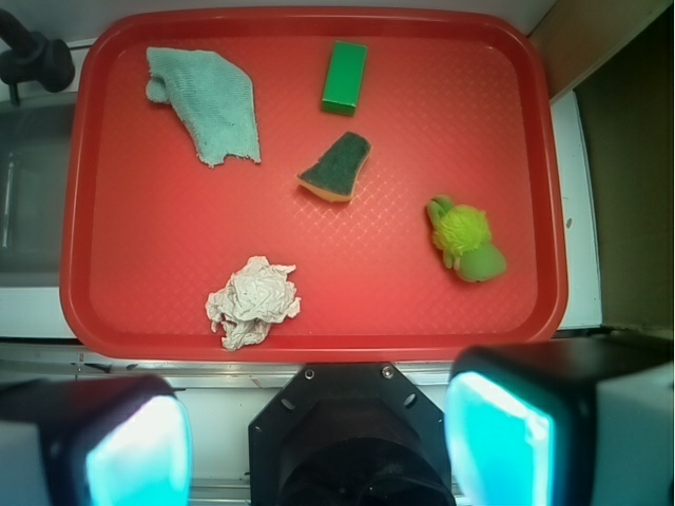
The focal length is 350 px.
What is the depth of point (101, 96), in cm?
29.8
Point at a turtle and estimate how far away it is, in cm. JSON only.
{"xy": [465, 239], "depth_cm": 26.1}
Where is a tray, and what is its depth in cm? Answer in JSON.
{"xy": [159, 315], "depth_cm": 28.2}
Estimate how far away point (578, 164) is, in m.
0.30
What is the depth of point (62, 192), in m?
0.30
